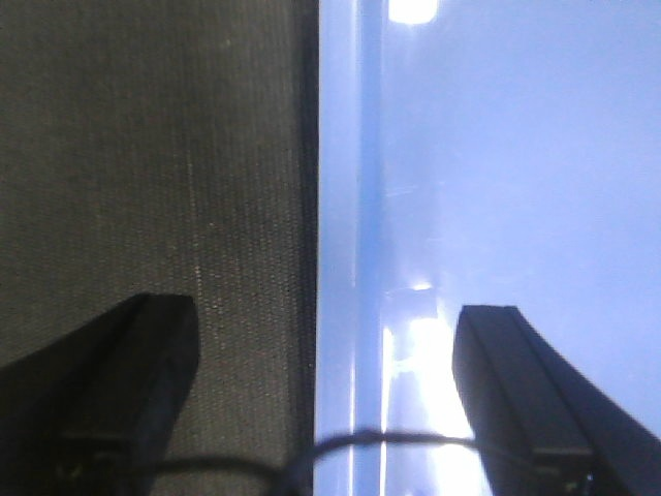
### What's the z-distance of the spot at pixel (630, 444) from the camera in millimetres?
I'd say 69 mm.

### Any idea how far the spot at pixel (301, 313) is from the spot at pixel (186, 36) in millimetres?
About 133 mm apart.

### How far away does the spot at pixel (445, 134) sit from the point where this was shot in millimetres?
Its depth is about 222 mm.

### Estimate the distance between the camera and the spot at pixel (186, 36). (Unit: millimetres)
Roughly 229 mm from the viewpoint.

